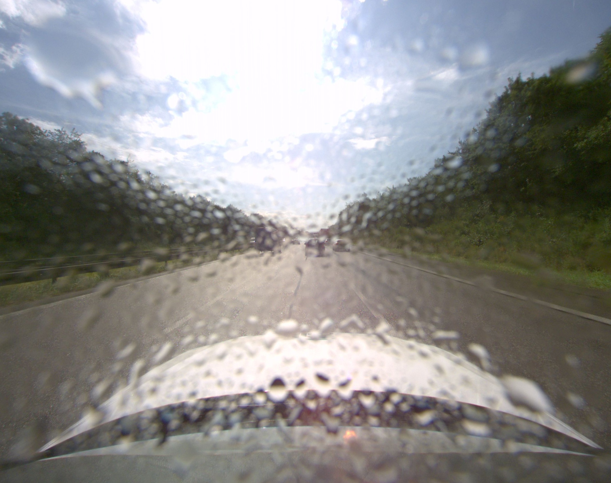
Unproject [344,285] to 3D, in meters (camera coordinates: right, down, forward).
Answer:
(1.23, 1.37, 7.95)

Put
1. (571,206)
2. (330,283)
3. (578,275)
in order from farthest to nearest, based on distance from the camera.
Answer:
(571,206), (578,275), (330,283)

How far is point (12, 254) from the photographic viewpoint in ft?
90.0

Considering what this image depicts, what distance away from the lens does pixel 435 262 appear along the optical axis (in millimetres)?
14863

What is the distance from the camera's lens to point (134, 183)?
156 ft

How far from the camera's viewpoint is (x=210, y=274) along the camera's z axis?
11078mm

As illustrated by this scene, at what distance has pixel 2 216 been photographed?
2957cm

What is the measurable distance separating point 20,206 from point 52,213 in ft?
17.1

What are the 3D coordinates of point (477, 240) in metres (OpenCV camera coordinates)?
(12.83, -0.05, 18.50)

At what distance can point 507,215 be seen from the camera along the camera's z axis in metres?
19.0

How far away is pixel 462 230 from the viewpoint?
21.9m

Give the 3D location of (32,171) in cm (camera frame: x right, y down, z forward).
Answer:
(-4064, -1035, 3817)

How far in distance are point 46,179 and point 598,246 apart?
6054cm

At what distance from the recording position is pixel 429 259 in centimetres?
1677

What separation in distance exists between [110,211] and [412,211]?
51287 mm

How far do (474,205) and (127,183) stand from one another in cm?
5325

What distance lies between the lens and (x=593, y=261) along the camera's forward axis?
33.3 feet

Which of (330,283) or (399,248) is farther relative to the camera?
(399,248)

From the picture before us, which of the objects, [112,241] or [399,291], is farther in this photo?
[112,241]

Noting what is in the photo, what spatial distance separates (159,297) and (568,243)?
16.9 metres

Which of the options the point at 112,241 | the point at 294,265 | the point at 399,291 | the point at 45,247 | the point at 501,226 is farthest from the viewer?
the point at 112,241

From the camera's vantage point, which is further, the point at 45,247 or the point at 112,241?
the point at 112,241

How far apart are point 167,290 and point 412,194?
3436 cm
